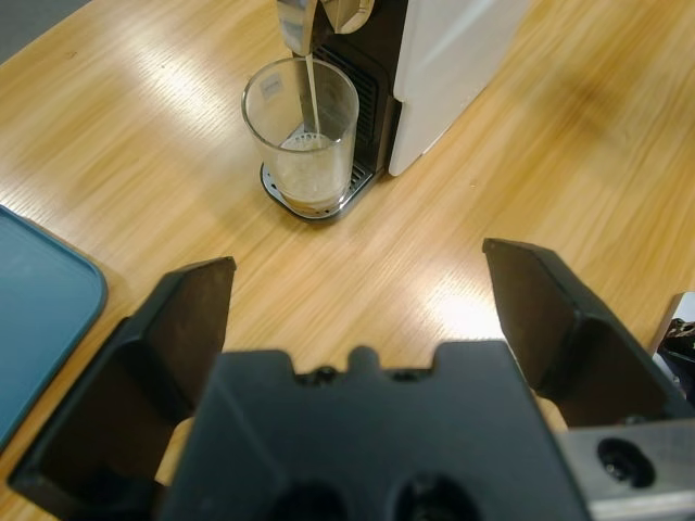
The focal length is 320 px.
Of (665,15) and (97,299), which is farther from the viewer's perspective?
(665,15)

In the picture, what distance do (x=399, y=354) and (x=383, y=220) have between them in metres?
0.123

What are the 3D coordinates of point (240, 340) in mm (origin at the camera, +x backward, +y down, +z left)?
(-269, 49, 96)

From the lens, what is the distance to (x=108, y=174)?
30.2 cm

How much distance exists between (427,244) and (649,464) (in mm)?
261

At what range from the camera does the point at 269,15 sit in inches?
14.30

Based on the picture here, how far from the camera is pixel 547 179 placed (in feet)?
1.057

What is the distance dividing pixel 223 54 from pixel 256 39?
0.041m

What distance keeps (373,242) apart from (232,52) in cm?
26.4

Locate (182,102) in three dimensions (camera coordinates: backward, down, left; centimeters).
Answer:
(-32.7, -18.2, 17.5)

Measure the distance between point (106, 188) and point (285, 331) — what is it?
0.711 ft

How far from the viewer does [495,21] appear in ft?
0.761

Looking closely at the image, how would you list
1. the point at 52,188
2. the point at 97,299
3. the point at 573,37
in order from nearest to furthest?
the point at 97,299 < the point at 52,188 < the point at 573,37

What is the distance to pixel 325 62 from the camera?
8.12 inches

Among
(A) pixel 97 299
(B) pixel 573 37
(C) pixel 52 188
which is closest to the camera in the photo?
(A) pixel 97 299

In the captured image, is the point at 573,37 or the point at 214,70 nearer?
the point at 214,70

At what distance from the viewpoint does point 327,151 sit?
204 millimetres

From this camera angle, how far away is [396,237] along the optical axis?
0.981 feet

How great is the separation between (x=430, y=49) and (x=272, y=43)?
250 mm

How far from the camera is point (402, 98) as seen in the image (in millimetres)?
204

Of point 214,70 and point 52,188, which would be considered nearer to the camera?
point 52,188

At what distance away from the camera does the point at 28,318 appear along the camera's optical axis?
263 mm

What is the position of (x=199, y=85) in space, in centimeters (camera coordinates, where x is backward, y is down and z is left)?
(-33.3, -20.4, 16.2)
